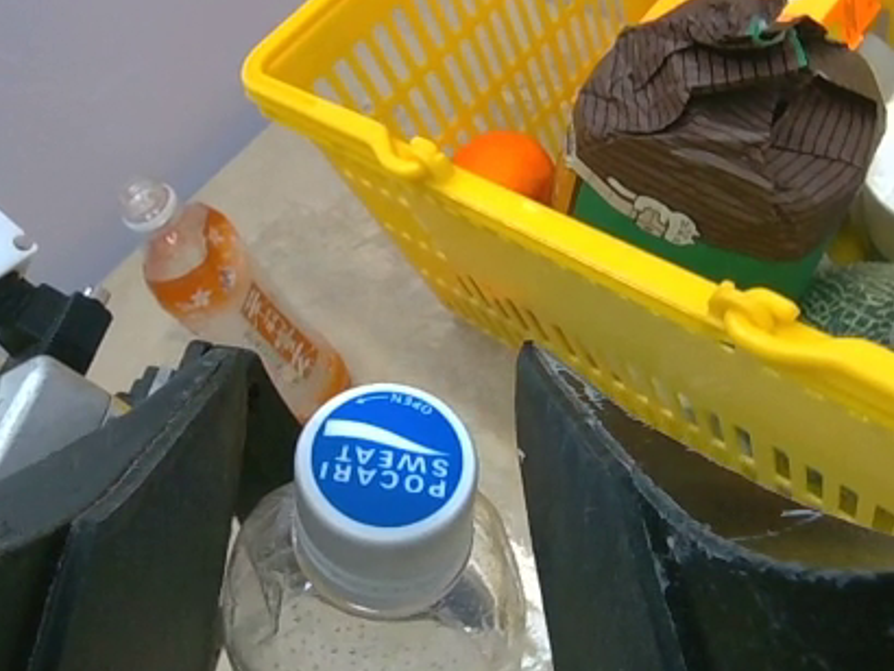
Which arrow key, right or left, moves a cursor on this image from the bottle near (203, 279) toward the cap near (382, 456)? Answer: right
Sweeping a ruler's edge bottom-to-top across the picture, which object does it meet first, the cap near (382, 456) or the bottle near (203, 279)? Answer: the cap
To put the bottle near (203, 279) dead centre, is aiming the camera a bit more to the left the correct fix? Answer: yes
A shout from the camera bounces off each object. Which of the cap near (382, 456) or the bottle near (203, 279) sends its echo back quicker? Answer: the cap
